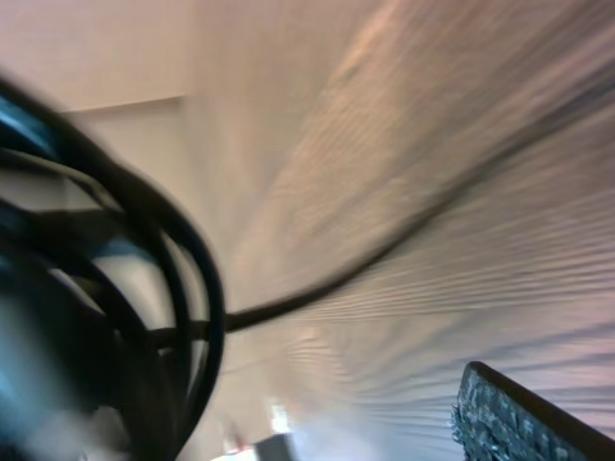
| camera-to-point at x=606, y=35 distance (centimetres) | 12.7 |
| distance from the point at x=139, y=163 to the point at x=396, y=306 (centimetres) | 78.5 |
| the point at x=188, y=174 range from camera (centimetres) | 94.3 |
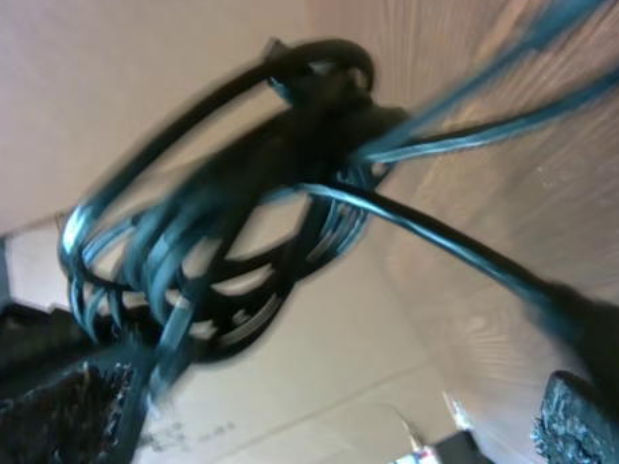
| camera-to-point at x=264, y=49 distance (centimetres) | 75.9 |
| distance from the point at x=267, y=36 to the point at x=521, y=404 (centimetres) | 65.9 |
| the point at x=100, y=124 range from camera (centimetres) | 77.8 |
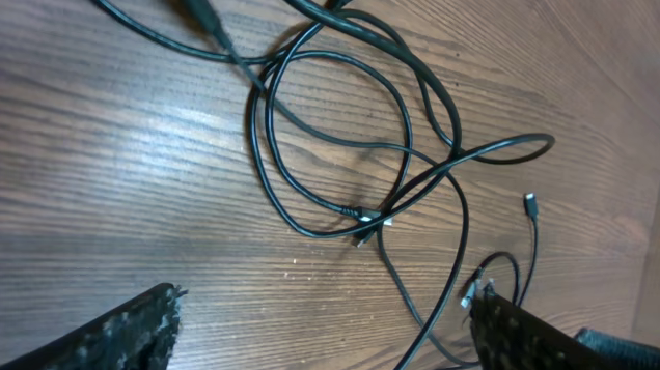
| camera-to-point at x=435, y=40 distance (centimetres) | 28.9 |
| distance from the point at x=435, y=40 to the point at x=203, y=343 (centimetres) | 29.1 |
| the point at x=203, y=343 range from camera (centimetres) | 20.8 |
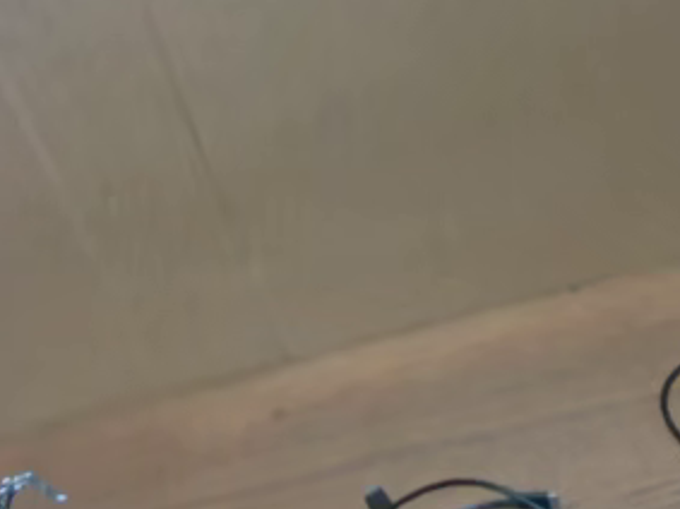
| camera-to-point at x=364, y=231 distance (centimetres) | 74.4 |
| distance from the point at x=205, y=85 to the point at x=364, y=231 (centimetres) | 19.8 |
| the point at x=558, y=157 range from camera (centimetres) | 70.1 |
